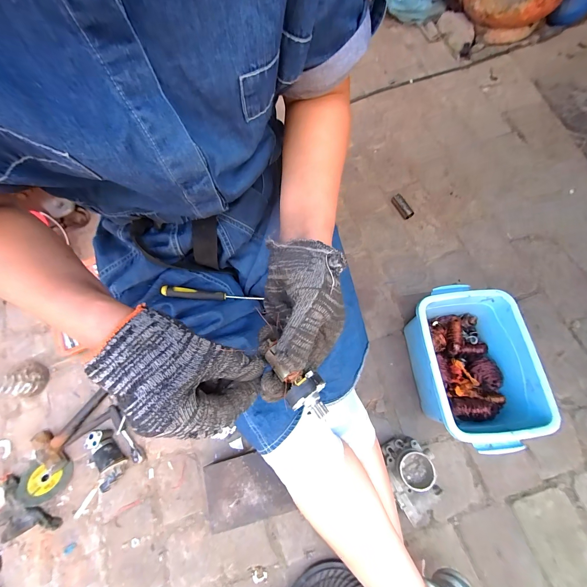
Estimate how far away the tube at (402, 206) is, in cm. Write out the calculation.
Edges: (393, 195), (410, 218)
Physical size: about 8.2 cm
Size in the image = sqrt((410 - 393)^2 + (218 - 195)^2) = 29 px
Focal length: about 270 px
Depth = focal length * physical size / size in the image = 270 * 8.2 / 29 = 76.3 cm
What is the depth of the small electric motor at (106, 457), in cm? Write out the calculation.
Edges: (89, 433), (109, 489)
Physical size: about 13.7 cm
Size in the image = sqrt((109 - 89)^2 + (489 - 433)^2) = 59 px
Depth = focal length * physical size / size in the image = 270 * 13.7 / 59 = 62.7 cm
